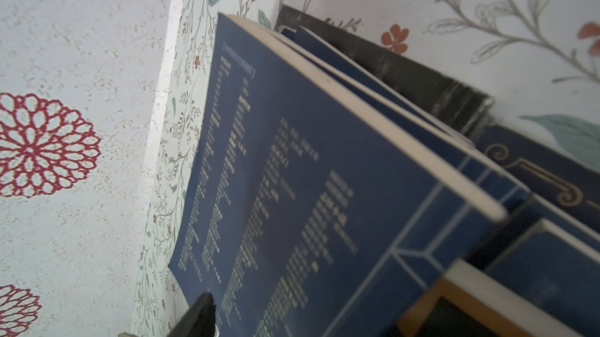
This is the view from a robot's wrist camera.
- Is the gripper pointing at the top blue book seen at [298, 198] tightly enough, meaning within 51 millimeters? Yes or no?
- yes
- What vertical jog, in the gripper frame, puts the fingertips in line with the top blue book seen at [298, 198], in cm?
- Shift 3.7 centimeters up.
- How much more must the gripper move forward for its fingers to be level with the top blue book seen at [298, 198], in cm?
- Around 1.4 centimeters forward.
